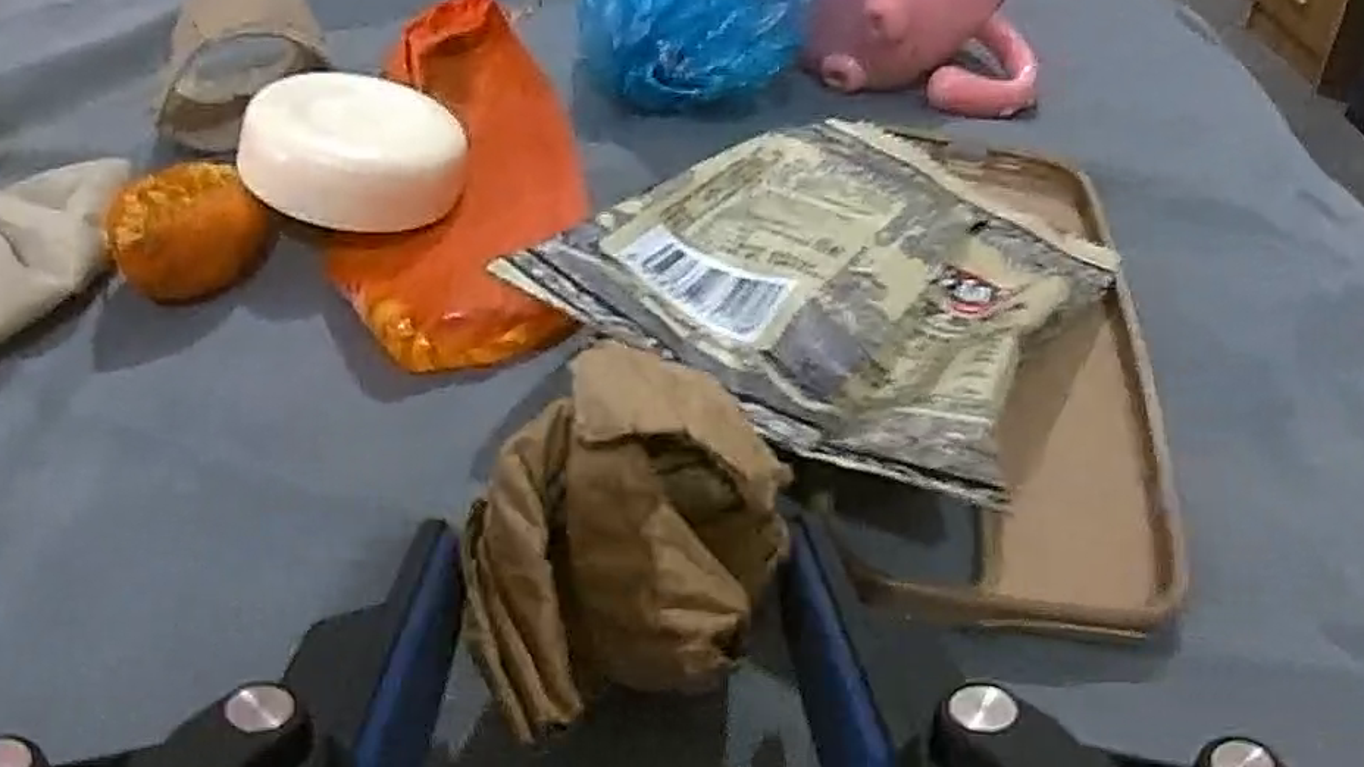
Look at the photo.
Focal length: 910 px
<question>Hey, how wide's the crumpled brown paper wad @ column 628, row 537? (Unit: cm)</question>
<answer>About 3.8 centimeters across.</answer>
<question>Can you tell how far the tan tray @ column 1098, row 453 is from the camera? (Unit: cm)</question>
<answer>The tan tray @ column 1098, row 453 sits about 16.5 centimeters away.</answer>
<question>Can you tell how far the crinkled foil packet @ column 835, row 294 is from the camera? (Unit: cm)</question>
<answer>16.7 centimeters.</answer>
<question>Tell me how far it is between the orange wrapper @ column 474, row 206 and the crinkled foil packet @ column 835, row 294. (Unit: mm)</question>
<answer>I'd say 98 millimeters.</answer>
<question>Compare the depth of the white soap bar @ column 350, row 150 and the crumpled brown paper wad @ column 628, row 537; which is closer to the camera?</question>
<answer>The crumpled brown paper wad is closer.</answer>
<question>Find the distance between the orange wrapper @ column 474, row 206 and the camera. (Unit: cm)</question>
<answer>Somewhere near 22.3 centimeters.</answer>
